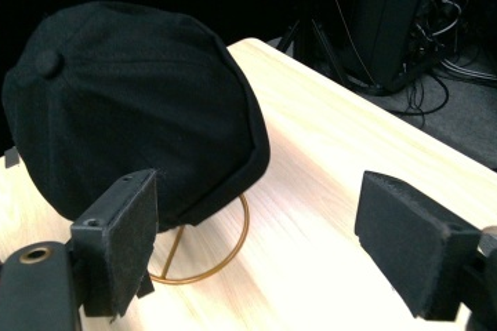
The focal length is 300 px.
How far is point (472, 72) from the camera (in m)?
1.44
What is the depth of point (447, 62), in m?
1.49
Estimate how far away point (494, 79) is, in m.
1.39
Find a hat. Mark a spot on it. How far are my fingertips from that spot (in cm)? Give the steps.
Where the fingertips would meet: pixel (251, 182), depth ≈ 11.2 cm
Hat: pixel (129, 99), depth ≈ 16.8 cm
Forward = object depth - fingertip depth = 16.8 - 11.2 = 5.6 cm
Right of the fingertips ≈ -6.4 cm
Down from the fingertips ≈ -4.3 cm
Straight-line distance = sqrt(forward^2 + right^2 + down^2) = sqrt(5.6^2 + (-6.4)^2 + (-4.3)^2) = 9.5 cm
